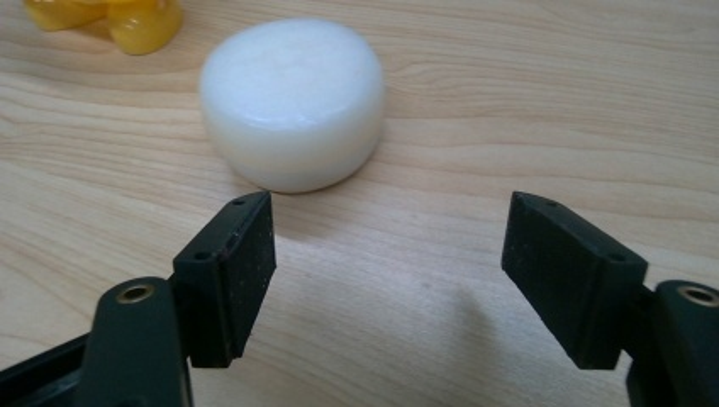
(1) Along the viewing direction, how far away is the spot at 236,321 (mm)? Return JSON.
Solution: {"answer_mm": 68}
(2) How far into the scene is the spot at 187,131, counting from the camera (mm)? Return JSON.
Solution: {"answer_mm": 160}
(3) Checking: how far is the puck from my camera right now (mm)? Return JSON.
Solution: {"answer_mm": 117}
